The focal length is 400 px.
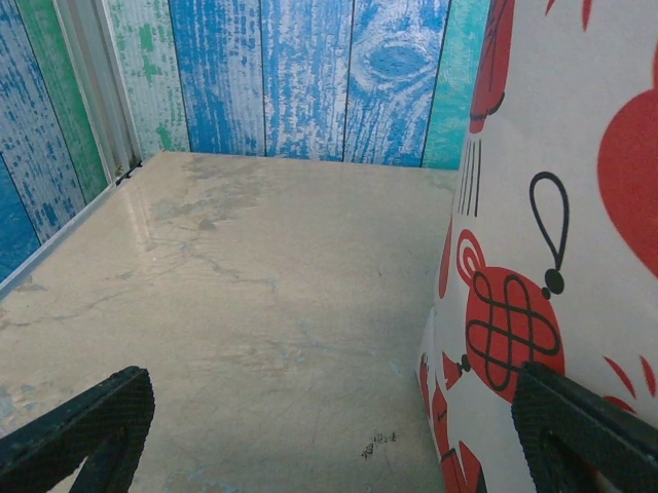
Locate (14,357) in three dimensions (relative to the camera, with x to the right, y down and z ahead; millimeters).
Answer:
(-188, 66, 236)

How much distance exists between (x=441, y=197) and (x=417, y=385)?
23.3 centimetres

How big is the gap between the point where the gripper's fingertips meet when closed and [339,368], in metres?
0.150

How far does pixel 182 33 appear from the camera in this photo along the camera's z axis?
1.388 feet

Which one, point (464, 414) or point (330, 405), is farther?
point (330, 405)

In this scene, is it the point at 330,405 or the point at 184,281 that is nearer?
the point at 330,405

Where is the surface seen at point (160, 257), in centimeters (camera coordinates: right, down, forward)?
(-13.5, 0.8, 31.8)

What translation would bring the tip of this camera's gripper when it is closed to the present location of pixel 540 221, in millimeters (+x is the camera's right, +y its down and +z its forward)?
(50, -39, 0)

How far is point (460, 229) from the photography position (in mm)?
141

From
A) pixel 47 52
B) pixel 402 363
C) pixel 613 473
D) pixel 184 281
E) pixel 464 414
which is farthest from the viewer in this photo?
pixel 47 52

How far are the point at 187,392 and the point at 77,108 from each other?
361 mm

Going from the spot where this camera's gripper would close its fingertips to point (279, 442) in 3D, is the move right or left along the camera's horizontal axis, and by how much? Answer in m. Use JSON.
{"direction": "left", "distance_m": 0.027}

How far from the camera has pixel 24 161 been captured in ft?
1.188

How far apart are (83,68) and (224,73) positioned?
0.472 feet

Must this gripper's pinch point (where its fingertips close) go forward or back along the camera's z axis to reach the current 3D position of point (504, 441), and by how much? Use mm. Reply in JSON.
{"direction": "forward", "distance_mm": 23}

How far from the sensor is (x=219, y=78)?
0.447m

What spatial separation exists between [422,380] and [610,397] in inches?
5.57

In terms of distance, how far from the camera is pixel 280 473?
190 mm

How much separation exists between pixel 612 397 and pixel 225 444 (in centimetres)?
17.8

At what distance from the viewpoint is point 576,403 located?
72 mm

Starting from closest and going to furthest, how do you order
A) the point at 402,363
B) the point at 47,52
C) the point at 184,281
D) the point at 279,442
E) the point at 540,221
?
1. the point at 540,221
2. the point at 279,442
3. the point at 402,363
4. the point at 184,281
5. the point at 47,52

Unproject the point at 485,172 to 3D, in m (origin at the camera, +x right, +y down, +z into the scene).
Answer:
(0.047, -0.023, 0.120)

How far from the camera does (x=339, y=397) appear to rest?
0.224 meters

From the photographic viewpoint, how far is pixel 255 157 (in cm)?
47.2

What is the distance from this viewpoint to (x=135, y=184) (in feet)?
1.346

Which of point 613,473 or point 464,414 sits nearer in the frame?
point 613,473
